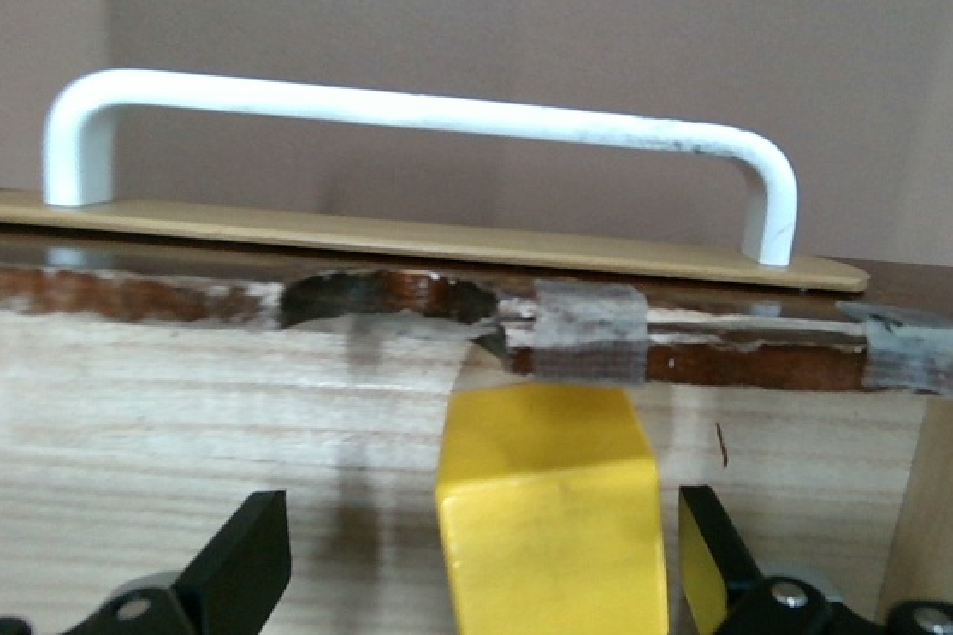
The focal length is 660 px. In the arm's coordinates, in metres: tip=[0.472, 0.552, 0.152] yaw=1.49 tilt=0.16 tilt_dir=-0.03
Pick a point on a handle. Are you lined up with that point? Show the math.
Handle: pixel (81, 127)
Where the gripper would land: (484, 498)
Gap right in the image ≈ -0.084 m
Gap up in the image ≈ 0.092 m
Image right, in the arm's axes = (cos(yaw), sin(yaw)) = (cos(1.49), sin(1.49)) = (0.081, 0.997)
Image up, in the arm's axes = (-sin(yaw), cos(yaw)) = (-0.997, 0.081)
Move = gap right × image right + gap up × image up = -0.084 × (0.081, 0.997) + 0.092 × (-0.997, 0.081) = (-0.099, -0.076) m
Target = tip + move = (0.472, 0.552) + (-0.099, -0.076) = (0.373, 0.476) m
Distance to move = √((-0.099)² + (-0.076)²) = 0.125 m
Lined up (within 0.02 m)? 0.125 ≥ 0.02, so no
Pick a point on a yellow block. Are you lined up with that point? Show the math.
Yellow block: pixel (548, 485)
Where the gripper would land: (484, 498)
Gap right in the image ≈ 0.015 m
Gap up in the image ≈ 0.018 m
Image right, in the arm's axes = (cos(yaw), sin(yaw)) = (cos(1.49), sin(1.49)) = (0.081, 0.997)
Image up, in the arm's axes = (-sin(yaw), cos(yaw)) = (-0.997, 0.081)
Move = gap right × image right + gap up × image up = 0.015 × (0.081, 0.997) + 0.018 × (-0.997, 0.081) = (-0.017, 0.016) m
Target = tip + move = (0.472, 0.552) + (-0.017, 0.016) = (0.455, 0.568) m
Distance to move = √((-0.017)² + 0.016²) = 0.023 m
Lined up (within 0.02 m)? 0.023 ≥ 0.02, so no
